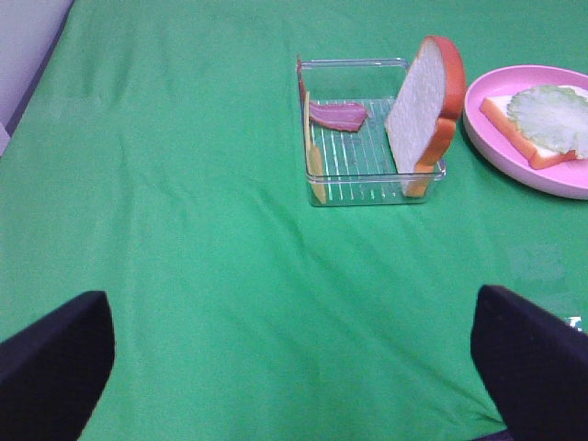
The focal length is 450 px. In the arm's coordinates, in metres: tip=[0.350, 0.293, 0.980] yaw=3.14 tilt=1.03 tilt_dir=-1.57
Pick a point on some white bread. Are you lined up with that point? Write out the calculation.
White bread: pixel (427, 107)
Where the gripper would land if lowered vertically: below the picture
Gap right in the picture ≈ 0.129 m
Gap up in the picture ≈ 0.273 m
Picture right, in the arm's axes = (cos(yaw), sin(yaw)) = (cos(3.14), sin(3.14)) = (-1.000, 0.002)
Picture up, in the arm's axes = (-sin(yaw), cos(yaw)) = (-0.002, -1.000)
Move = gap right × picture right + gap up × picture up = 0.129 × (-1.000, 0.002) + 0.273 × (-0.002, -1.000) = (-0.130, -0.273) m
Target = tip + move = (0.350, 0.293) + (-0.130, -0.273) = (0.220, 0.020) m
Length of the move = √((-0.130)² + (-0.273)²) = 0.302 m
Lined up (within 0.02 m)? 0.302 ≥ 0.02, so no
